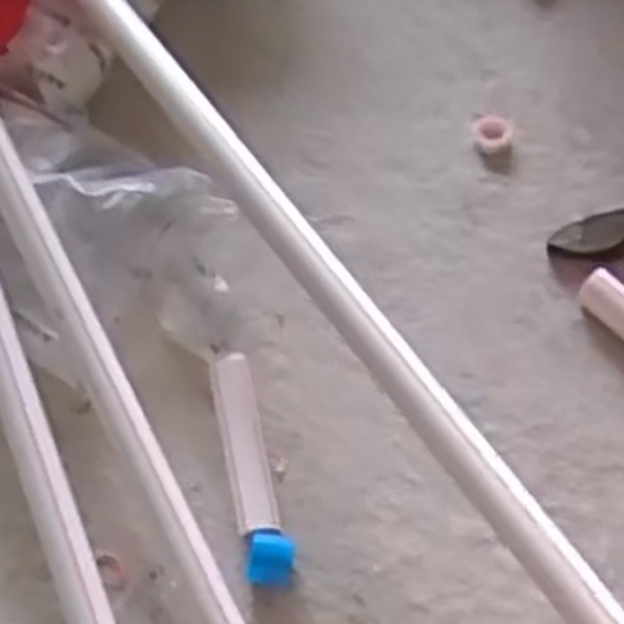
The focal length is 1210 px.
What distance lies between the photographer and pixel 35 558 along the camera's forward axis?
568 mm

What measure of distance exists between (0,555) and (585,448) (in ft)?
0.96

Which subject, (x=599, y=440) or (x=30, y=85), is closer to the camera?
(x=599, y=440)

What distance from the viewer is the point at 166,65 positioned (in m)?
0.63

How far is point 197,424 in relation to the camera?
24.02 inches

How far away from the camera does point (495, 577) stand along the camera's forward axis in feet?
1.87

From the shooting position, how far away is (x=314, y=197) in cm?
68.1

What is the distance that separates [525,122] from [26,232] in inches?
11.45

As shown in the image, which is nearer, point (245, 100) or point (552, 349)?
point (552, 349)

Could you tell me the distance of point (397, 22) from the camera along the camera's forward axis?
0.74m

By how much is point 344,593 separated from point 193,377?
0.14 metres

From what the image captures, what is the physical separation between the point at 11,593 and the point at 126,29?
11.61 inches

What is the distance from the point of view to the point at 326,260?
1.804ft

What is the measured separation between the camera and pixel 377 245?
2.191 ft

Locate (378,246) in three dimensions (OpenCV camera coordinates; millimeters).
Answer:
(36, -35, 666)

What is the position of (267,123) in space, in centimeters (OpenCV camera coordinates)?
(-2.6, -10.6, 70.3)

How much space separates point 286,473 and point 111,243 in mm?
155

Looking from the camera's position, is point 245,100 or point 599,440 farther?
point 245,100

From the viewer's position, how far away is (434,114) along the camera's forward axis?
2.337 feet

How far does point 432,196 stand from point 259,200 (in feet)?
0.47

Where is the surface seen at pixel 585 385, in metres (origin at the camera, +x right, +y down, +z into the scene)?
(0.142, 0.038, 0.630)
